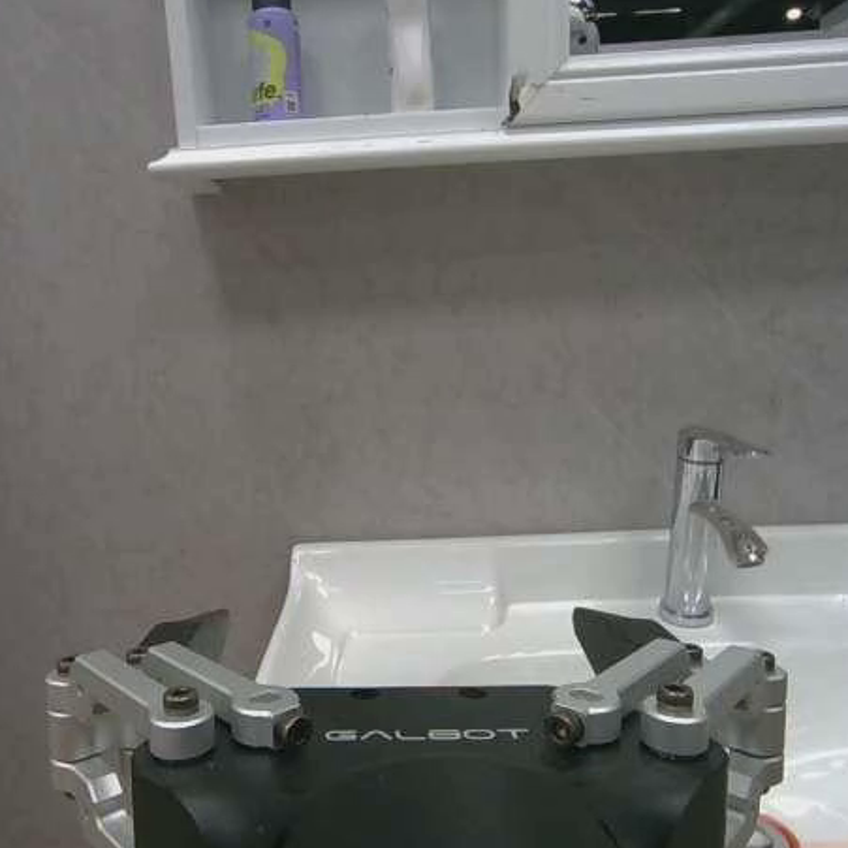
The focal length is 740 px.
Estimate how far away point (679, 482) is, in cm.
67.7
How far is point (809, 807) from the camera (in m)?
0.62
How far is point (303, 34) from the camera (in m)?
0.68
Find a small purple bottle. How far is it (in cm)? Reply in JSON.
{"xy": [275, 49], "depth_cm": 61.3}
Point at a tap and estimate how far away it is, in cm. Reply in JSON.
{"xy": [702, 519], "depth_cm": 67.4}
